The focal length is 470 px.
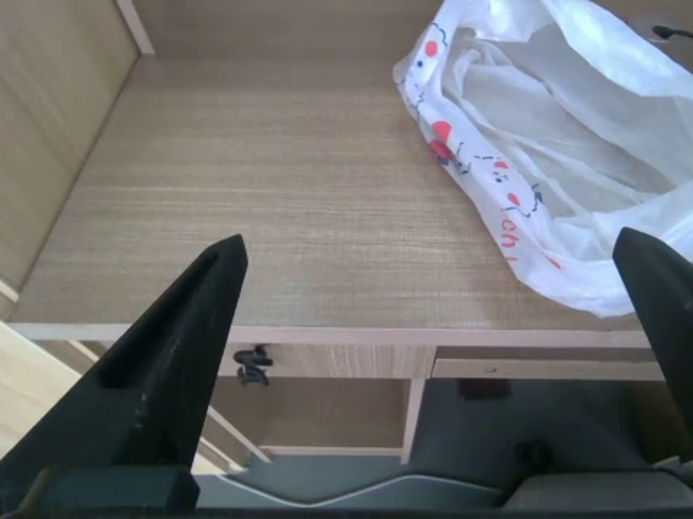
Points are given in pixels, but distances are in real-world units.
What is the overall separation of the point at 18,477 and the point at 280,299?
0.290 metres

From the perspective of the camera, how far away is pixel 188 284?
0.105 metres

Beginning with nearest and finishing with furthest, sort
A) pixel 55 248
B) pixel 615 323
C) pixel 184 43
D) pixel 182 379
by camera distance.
pixel 182 379, pixel 615 323, pixel 55 248, pixel 184 43

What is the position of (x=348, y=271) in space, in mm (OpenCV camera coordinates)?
(2, 10, 365)

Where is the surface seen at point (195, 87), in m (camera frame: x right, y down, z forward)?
(-0.150, -0.173, 0.484)

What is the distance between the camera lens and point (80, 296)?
36.6cm

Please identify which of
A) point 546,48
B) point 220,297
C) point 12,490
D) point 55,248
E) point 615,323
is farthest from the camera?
point 546,48

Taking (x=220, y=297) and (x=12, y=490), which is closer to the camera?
(x=12, y=490)

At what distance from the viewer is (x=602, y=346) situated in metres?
0.344

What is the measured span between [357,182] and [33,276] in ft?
0.869

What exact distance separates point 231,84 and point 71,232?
0.687ft

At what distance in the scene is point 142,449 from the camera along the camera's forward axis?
7.6 cm

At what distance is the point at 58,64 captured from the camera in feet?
1.340

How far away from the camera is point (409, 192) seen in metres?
0.405

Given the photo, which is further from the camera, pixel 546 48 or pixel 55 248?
pixel 546 48

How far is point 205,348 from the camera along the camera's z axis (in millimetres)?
102

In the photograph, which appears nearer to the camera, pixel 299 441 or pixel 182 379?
pixel 182 379

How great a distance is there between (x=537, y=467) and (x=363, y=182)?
80.7 centimetres

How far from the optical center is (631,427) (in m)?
0.952

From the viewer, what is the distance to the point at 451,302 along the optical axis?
34.8cm

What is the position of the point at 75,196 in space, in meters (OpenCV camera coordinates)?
(-0.229, -0.053, 0.415)

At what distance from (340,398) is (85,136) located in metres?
0.622

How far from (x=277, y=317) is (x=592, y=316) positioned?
233 mm
